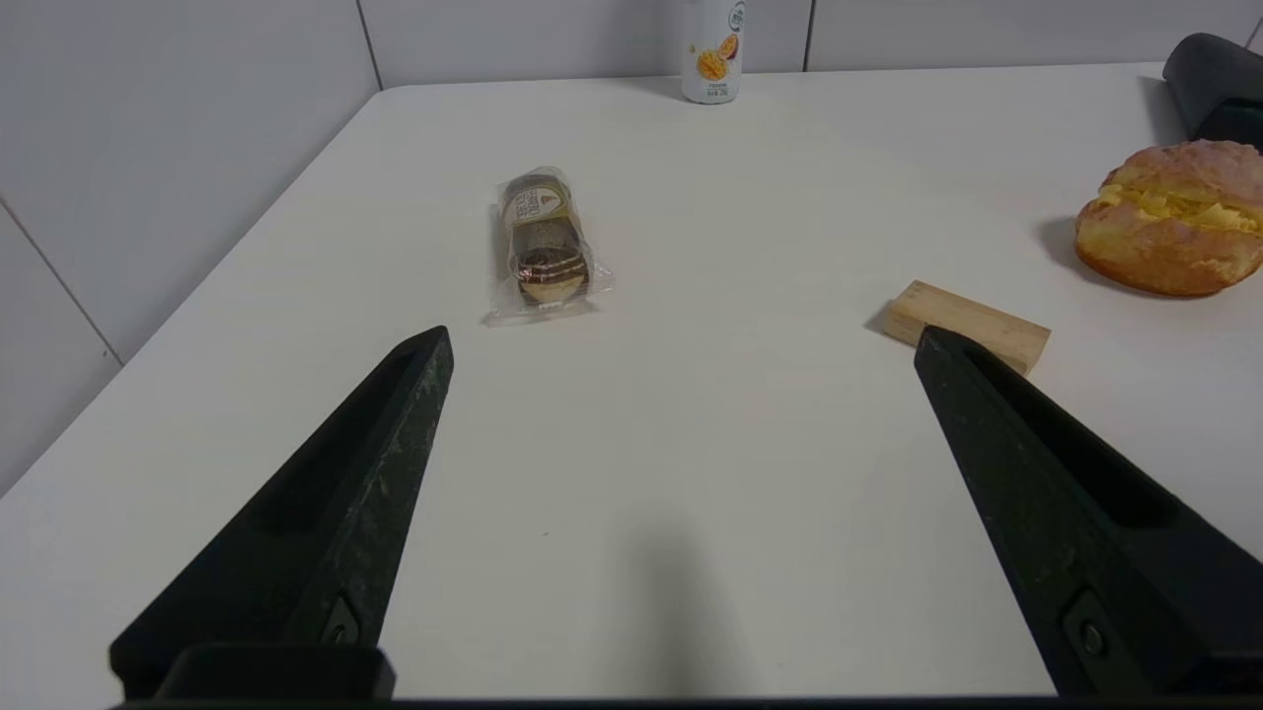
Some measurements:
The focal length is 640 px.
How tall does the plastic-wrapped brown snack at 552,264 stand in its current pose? around 3.5 cm
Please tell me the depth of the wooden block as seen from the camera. around 26.2 cm
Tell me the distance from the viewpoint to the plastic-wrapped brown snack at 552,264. around 30.0 cm
